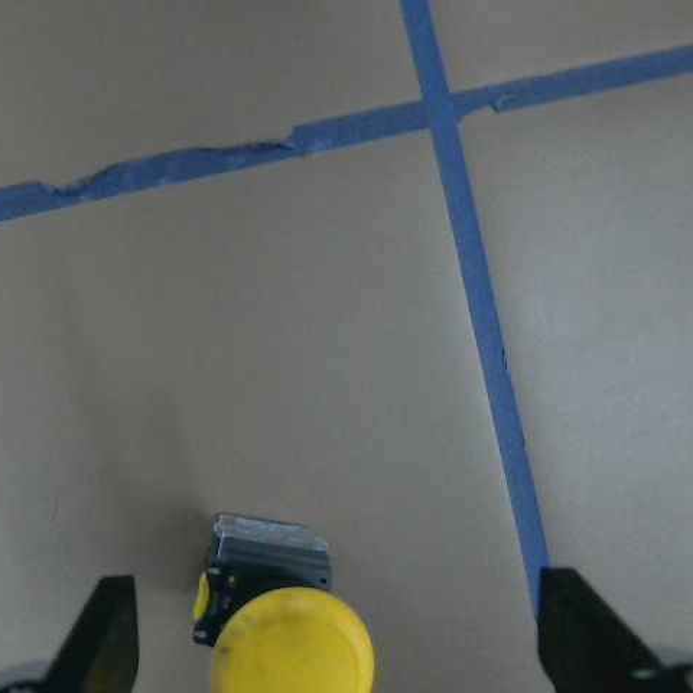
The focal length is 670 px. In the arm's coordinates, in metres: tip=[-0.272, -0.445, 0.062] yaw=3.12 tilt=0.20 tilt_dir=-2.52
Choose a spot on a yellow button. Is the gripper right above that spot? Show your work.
Yellow button: at (288, 638)
Spot straight below the gripper: (332, 589)
Error right in the image ≈ -0.013 m
Error up in the image ≈ -0.006 m
Image right, in the arm's axes = (cos(yaw), sin(yaw)) = (cos(3.12), sin(3.12)) = (-1.000, 0.022)
Image up, in the arm's axes = (-sin(yaw), cos(yaw)) = (-0.022, -1.000)
Move = error right × image right + error up × image up = -0.013 × (-1.000, 0.022) + (-0.006) × (-0.022, -1.000) = (0.013, 0.006) m
Target = tip + move = (-0.272, -0.445) + (0.013, 0.006) = (-0.259, -0.439) m
Distance to move = √(0.013² + 0.006²) = 0.014 m
Lined up (within 0.02 m)? 0.014 < 0.02, so yes
